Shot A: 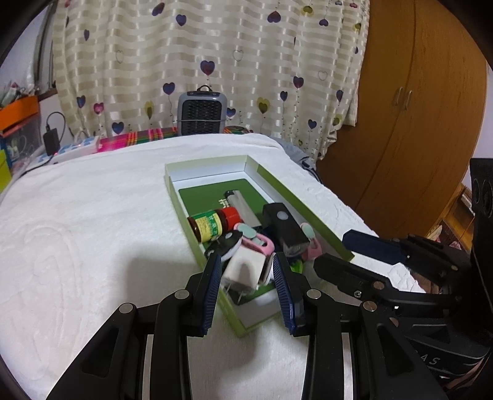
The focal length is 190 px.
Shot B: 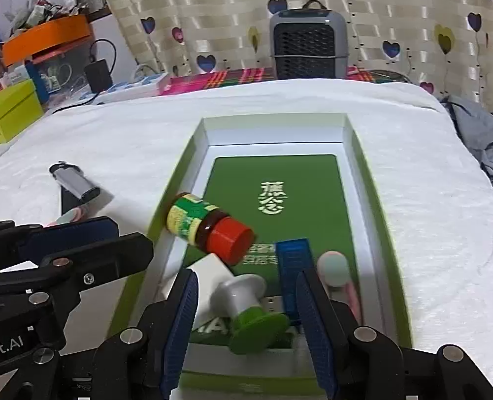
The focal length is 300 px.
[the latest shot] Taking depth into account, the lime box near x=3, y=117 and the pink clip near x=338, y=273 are 77.4 centimeters apart.
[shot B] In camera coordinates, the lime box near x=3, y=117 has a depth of 53.2 centimeters.
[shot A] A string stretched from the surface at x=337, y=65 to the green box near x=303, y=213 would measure 85.4 centimeters.
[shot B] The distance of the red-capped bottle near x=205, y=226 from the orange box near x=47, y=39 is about 80.8 centimeters.
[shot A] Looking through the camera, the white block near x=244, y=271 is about 16.8 centimeters away.
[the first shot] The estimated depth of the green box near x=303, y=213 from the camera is 24.2 centimeters.
